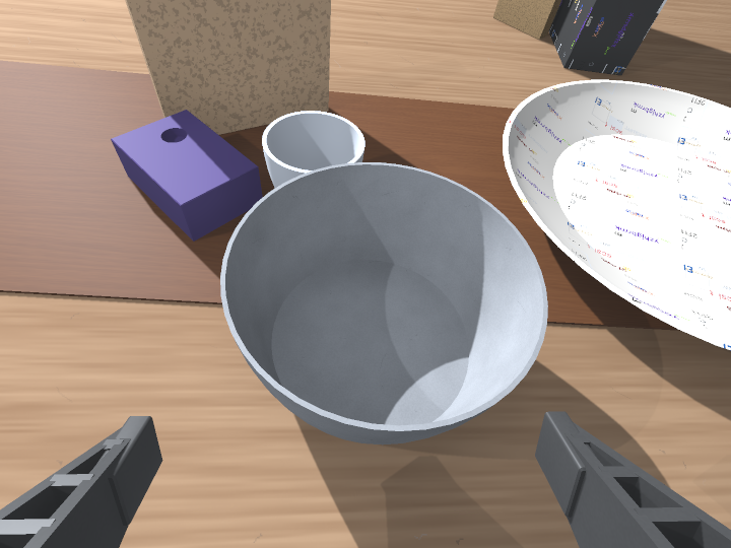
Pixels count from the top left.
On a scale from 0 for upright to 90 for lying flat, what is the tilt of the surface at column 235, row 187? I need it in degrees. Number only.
0

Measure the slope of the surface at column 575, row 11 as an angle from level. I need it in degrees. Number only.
90

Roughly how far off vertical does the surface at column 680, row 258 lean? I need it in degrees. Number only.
90

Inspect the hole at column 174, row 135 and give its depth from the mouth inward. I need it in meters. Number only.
0.007

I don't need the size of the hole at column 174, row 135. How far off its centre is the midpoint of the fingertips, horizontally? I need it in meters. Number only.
0.229

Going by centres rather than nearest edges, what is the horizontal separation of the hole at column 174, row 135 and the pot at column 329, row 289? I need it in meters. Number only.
0.181

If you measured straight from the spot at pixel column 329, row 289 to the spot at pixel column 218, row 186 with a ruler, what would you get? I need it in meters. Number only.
0.090

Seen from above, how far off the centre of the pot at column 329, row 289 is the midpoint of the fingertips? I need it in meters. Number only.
0.073

